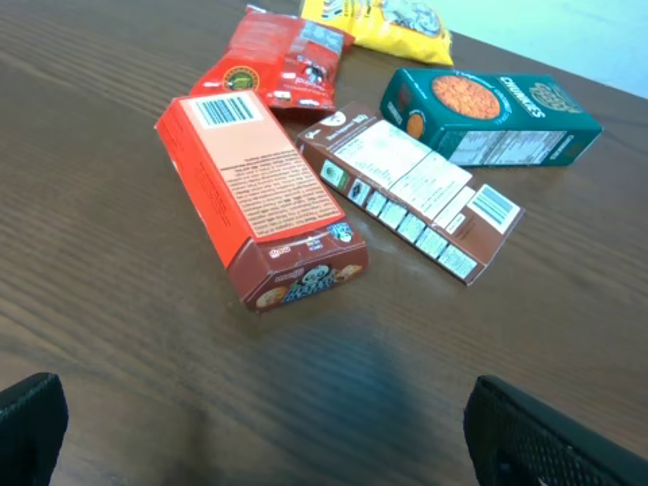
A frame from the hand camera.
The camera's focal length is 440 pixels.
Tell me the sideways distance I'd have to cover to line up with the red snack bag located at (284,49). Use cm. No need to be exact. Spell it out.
right two centimetres

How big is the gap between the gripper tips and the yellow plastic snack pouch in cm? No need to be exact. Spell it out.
forty-four centimetres

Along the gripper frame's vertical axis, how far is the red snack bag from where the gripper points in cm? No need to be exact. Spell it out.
up six centimetres

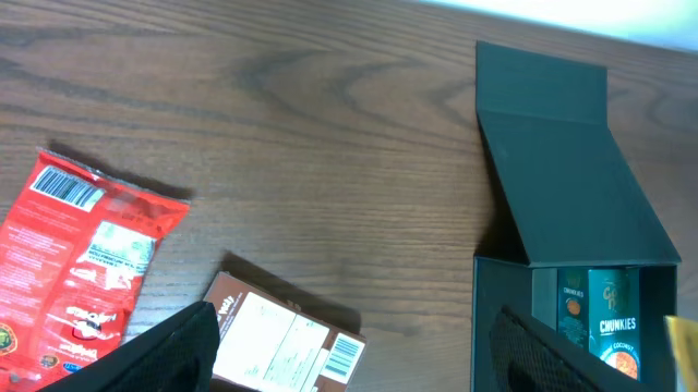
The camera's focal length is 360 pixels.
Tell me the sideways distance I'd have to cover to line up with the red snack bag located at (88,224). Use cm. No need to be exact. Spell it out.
left nineteen centimetres

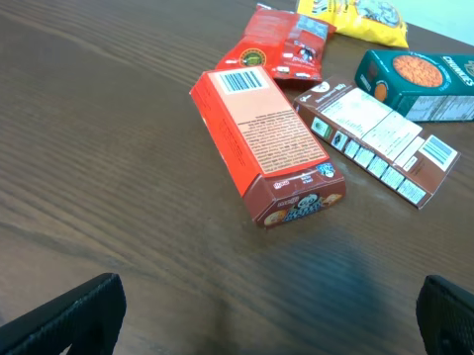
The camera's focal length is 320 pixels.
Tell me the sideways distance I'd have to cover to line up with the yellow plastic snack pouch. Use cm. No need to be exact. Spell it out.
right thirteen centimetres

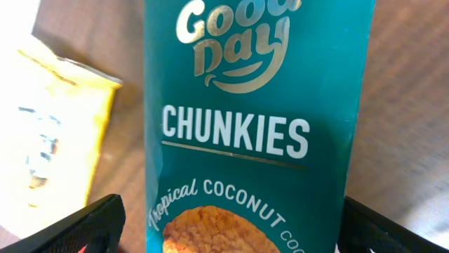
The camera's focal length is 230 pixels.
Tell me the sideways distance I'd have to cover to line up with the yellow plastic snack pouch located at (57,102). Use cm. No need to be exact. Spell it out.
left eleven centimetres

